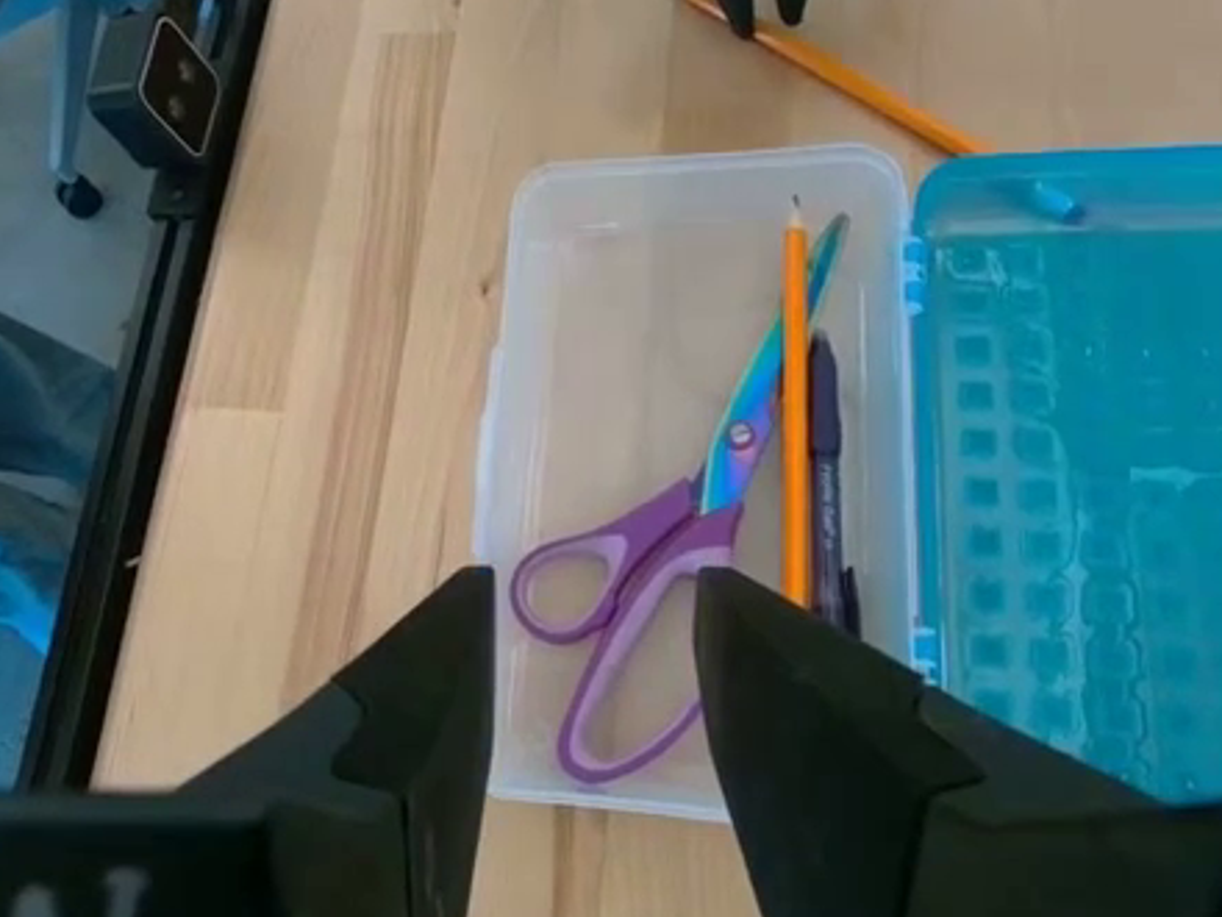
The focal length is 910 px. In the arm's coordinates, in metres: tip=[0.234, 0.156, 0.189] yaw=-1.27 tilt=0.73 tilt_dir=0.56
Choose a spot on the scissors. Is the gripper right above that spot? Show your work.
Scissors: pixel (654, 576)
Where the gripper would land: (669, 738)
Error right in the image: about -0.002 m
Error up in the image: about 0.052 m
Image right, in the arm's axes = (cos(yaw), sin(yaw)) = (cos(-1.27), sin(-1.27)) = (0.296, -0.955)
Image up, in the arm's axes = (-sin(yaw), cos(yaw)) = (0.955, 0.296)
Move = error right * image right + error up * image up = -0.002 * (0.296, -0.955) + 0.052 * (0.955, 0.296) = (0.049, 0.017) m
New position = tip + move = (0.234, 0.156) + (0.049, 0.017) = (0.283, 0.173) m
Distance to move = sqrt(0.049^2 + 0.017^2) = 0.052 m
Lined up (within 0.02 m)? 0.052 >= 0.02, so no
